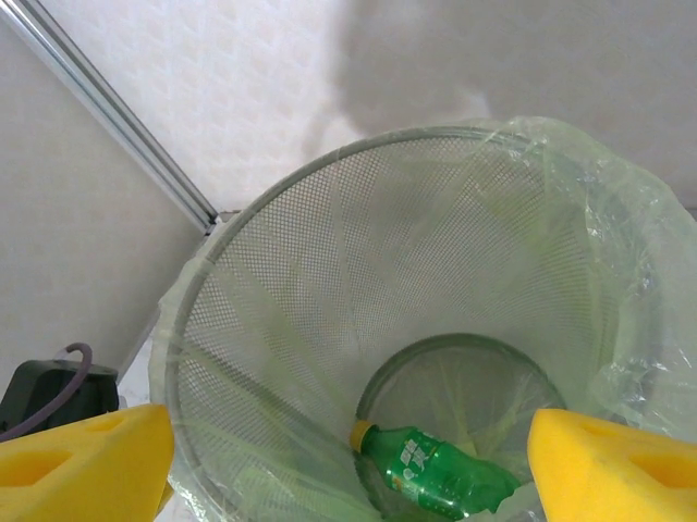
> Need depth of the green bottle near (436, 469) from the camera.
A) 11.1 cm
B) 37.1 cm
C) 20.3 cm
B
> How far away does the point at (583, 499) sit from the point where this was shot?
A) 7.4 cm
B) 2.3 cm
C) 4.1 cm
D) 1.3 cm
A
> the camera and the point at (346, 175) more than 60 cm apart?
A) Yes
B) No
B
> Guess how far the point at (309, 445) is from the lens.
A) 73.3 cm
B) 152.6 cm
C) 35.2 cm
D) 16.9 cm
C
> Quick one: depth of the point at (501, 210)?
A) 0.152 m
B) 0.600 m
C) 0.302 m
C
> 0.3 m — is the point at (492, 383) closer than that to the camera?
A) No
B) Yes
A
